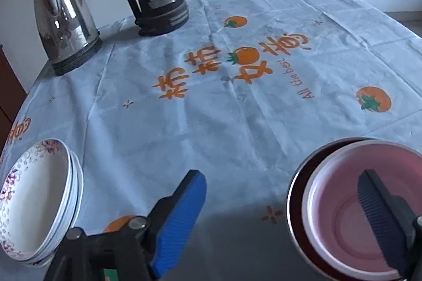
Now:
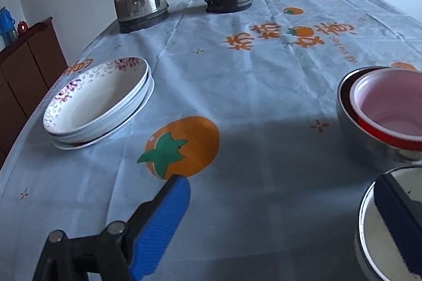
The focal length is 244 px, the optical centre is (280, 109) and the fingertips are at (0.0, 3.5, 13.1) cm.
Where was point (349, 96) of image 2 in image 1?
[301, 209]
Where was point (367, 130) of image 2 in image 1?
[320, 266]
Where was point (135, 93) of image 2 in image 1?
[69, 193]
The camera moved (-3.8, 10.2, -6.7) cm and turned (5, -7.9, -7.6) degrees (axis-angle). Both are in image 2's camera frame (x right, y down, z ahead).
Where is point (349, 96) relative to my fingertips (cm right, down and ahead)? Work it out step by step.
In image 1: (301, 209)
Lens distortion: small
Without the rotation = (301, 209) rotated by (-5, 7.9, 7.6) degrees = (321, 241)
Parallax in y = 241 - 96 = 145 px
Pixels from centre = 241 - 109 = 132 px
Depth = (focal length · move down - pixels from centre · move ahead) / parallax = (244 · 10.2 - 132 · (-6.7)) / 145 = (2488.8 - (-884.4)) / 145 = 3373.2 / 145 = 23.3 cm
Right of the camera ≈ 6.8 cm
Down from the camera ≈ -1.3 cm
From the fingertips = (right, down, depth) - fingertips = (6.8, -1.3, 23.3) - (0.0, 3.5, 13.1) = (6.8, -4.8, 10.2) cm
Would the fingertips close on that exact spot? no
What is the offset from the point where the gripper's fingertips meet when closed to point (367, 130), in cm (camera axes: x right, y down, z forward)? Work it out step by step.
In image 1: (320, 266)
Lens distortion: too large to triangulate
Depth ≈ 18.9 cm
Right of the camera ≈ 7.1 cm
Down from the camera ≈ 1.7 cm
From the fingertips = (right, down, depth) - fingertips = (7.1, 1.7, 18.9) - (0.0, 3.5, 13.1) = (7.1, -1.8, 5.8) cm
Would the fingertips close on that exact spot? no
